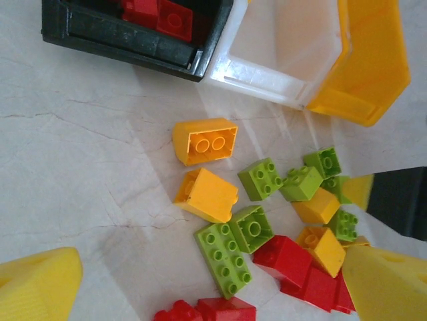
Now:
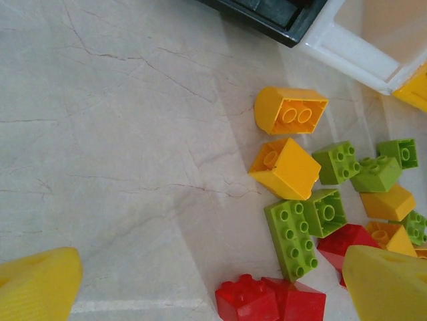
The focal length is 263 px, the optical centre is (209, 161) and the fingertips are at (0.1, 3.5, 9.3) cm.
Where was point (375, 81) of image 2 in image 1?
[286, 100]
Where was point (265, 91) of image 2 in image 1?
[177, 127]
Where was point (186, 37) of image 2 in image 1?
[96, 86]
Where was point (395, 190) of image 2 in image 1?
[317, 197]
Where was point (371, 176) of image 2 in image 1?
[294, 187]
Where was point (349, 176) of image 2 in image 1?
[272, 190]
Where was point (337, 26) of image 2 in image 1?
[235, 59]
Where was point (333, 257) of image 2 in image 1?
[267, 268]
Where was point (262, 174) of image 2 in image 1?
[183, 204]
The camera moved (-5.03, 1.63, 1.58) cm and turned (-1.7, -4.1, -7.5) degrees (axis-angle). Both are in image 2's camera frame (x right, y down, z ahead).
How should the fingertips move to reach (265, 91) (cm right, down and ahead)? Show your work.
In image 1: (177, 127)
Lens distortion: small
Without the rotation = (177, 127) rotated by (1.7, 4.1, 7.5) degrees = (201, 117)
Parallax in x = 201 - 265 = -64 px
Pixels from centre = 201 - 209 = -8 px
Depth = (focal length × move right - pixels from centre × move ahead) / parallax = (263 × (-5.03) - (-8) × 1.58) / (-64) = (-1322.89 - (-12.64)) / (-64) = -1310.25 / (-64) = 20.5 cm
Right of the camera = (x - centre x) × depth / focal length = (265 - 209) × 20.5 / 263 = 4.4 cm
Down from the camera = (y - centre y) × depth / focal length = (91 - 161) × 20.5 / 263 = -5.5 cm
Offset = (right, down, depth) - fingertips = (4.4, -5.5, 20.5) - (0.1, 3.5, 9.3) = (4.3, -9.0, 11.2) cm
If I closed now, would that point be between the fingertips? no
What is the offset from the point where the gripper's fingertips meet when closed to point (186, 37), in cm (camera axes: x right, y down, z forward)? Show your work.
In image 1: (96, 86)
Lens distortion: small
Without the rotation = (96, 86) rotated by (1.7, 4.1, 7.5) degrees = (128, 67)
Parallax in x = 128 - 186 = -58 px
Pixels from centre = 128 - 209 = -81 px
Depth = (focal length × move right - pixels from centre × move ahead) / parallax = (263 × (-5.03) - (-81) × 1.58) / (-58) = (-1322.89 - (-127.98)) / (-58) = -1194.91 / (-58) = 20.6 cm
Right of the camera = (x - centre x) × depth / focal length = (186 - 209) × 20.6 / 263 = -1.8 cm
Down from the camera = (y - centre y) × depth / focal length = (37 - 161) × 20.6 / 263 = -9.7 cm
Offset = (right, down, depth) - fingertips = (-1.8, -9.7, 20.6) - (0.1, 3.5, 9.3) = (-1.9, -13.2, 11.3) cm
If I closed now, would that point be between the fingertips? no
